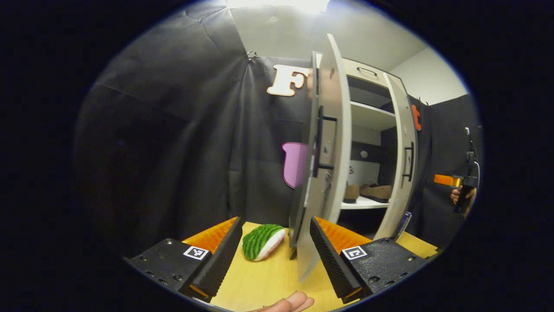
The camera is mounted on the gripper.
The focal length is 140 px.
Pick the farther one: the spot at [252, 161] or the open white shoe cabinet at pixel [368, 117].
The spot at [252, 161].
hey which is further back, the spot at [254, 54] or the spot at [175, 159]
The spot at [254, 54].
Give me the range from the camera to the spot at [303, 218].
44.2 centimetres.
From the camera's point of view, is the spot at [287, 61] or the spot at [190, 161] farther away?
The spot at [287, 61].
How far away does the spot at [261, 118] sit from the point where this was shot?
77.5 centimetres.
